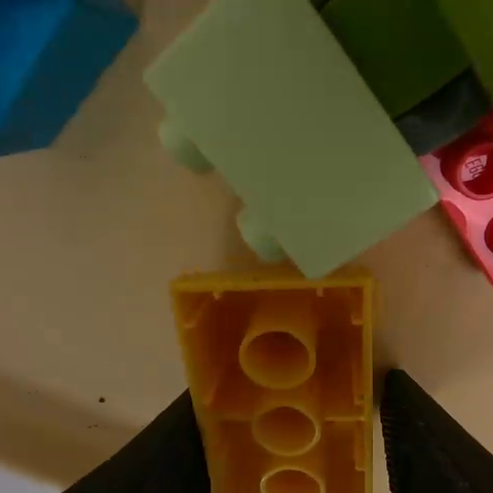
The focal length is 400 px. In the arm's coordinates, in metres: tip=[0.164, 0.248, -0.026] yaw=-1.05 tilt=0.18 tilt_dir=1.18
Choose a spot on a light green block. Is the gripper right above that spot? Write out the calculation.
Light green block: pixel (257, 84)
Spot straight below the gripper: (301, 395)
Error right in the picture: about -0.002 m
Error up in the picture: about 0.067 m
Picture right, in the arm's axes = (cos(yaw), sin(yaw)) = (cos(-1.05), sin(-1.05)) = (0.498, -0.867)
Picture up, in the arm's axes = (-sin(yaw), cos(yaw)) = (0.867, 0.498)
Move = error right * picture right + error up * picture up = -0.002 * (0.498, -0.867) + 0.067 * (0.867, 0.498) = (0.057, 0.035) m
New position = tip + move = (0.164, 0.248) + (0.057, 0.035) = (0.221, 0.283) m
Distance to move = sqrt(0.057^2 + 0.035^2) = 0.067 m
Lined up (within 0.02 m)? 0.067 >= 0.02, so no
